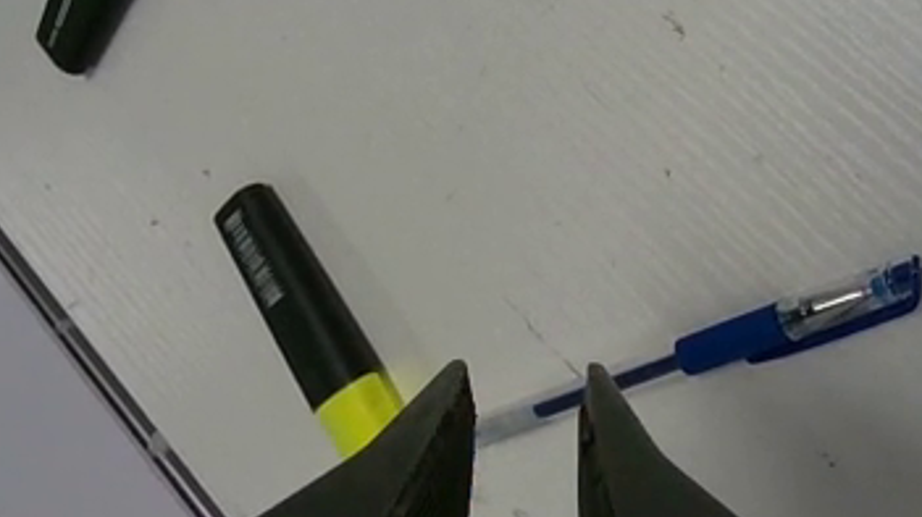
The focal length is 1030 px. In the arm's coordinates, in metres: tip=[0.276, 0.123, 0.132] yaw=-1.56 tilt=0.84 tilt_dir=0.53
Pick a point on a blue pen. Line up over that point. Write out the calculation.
Blue pen: pixel (791, 324)
Spot straight below the gripper: (784, 260)
Gap right in the picture ≈ 0.005 m
Gap up in the picture ≈ -0.014 m
Picture right, in the arm's axes = (cos(yaw), sin(yaw)) = (cos(-1.56), sin(-1.56)) = (0.011, -1.000)
Picture up, in the arm's axes = (-sin(yaw), cos(yaw)) = (1.000, 0.011)
Move = gap right × picture right + gap up × picture up = 0.005 × (0.011, -1.000) + (-0.014) × (1.000, 0.011) = (-0.014, -0.005) m
Target = tip + move = (0.276, 0.123) + (-0.014, -0.005) = (0.262, 0.118) m
Length of the move = √((-0.014)² + (-0.005)²) = 0.015 m
Already lined up (within 0.02 m)? 0.015 < 0.02, so yes
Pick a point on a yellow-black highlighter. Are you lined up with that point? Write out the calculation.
Yellow-black highlighter: pixel (337, 368)
Spot straight below the gripper: (784, 260)
Gap right in the picture ≈ -0.135 m
Gap up in the picture ≈ -0.045 m
Picture right, in the arm's axes = (cos(yaw), sin(yaw)) = (cos(-1.56), sin(-1.56)) = (0.011, -1.000)
Picture up, in the arm's axes = (-sin(yaw), cos(yaw)) = (1.000, 0.011)
Move = gap right × picture right + gap up × picture up = -0.135 × (0.011, -1.000) + (-0.045) × (1.000, 0.011) = (-0.046, 0.135) m
Target = tip + move = (0.276, 0.123) + (-0.046, 0.135) = (0.230, 0.258) m
Length of the move = √((-0.046)² + 0.135²) = 0.143 m
Lined up (within 0.02 m)? 0.143 ≥ 0.02, so no
